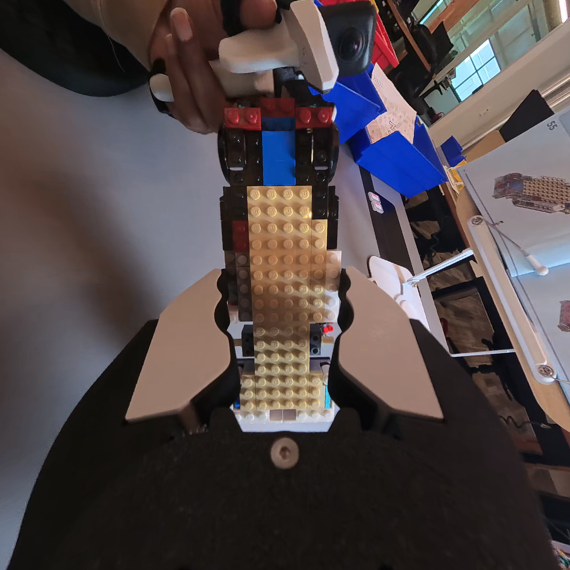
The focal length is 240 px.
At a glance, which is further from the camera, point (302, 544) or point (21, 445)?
point (21, 445)

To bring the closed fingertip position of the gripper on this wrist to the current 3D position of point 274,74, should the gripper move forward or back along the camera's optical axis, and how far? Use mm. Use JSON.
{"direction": "forward", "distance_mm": 31}

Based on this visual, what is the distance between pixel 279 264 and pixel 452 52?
6.368 meters

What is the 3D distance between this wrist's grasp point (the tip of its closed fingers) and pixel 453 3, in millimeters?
4899

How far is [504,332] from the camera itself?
58.79 inches

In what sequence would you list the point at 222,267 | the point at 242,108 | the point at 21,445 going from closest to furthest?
the point at 242,108, the point at 21,445, the point at 222,267

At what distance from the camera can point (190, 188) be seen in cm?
24.7

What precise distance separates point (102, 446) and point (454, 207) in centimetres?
187.9

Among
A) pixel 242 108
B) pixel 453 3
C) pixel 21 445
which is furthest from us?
pixel 453 3

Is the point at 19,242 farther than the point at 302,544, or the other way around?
the point at 19,242

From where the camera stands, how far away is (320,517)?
4.1cm

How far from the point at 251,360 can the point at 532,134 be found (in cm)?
44.2

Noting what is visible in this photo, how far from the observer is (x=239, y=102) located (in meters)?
0.113

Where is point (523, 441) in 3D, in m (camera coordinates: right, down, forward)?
(1.419, 0.931, 1.424)

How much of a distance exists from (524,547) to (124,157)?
300mm

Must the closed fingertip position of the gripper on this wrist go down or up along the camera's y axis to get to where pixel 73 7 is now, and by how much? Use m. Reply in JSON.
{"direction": "up", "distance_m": 0.216}

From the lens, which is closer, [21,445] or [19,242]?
[21,445]

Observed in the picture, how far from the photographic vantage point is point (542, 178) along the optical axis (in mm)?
289

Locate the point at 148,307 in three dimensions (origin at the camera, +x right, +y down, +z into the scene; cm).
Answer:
(-10.6, 1.7, 18.5)

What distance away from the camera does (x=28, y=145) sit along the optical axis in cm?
17.3

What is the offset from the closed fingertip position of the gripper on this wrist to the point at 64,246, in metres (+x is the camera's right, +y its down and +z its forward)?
(-0.153, -0.018, 0.022)

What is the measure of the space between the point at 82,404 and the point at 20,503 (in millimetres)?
125

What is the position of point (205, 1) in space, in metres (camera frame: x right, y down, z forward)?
(-0.053, -0.187, 0.158)

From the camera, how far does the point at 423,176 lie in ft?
1.997

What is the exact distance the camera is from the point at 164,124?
0.839 feet

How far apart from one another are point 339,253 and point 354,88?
0.544 metres

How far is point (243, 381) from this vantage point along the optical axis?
5.57 inches
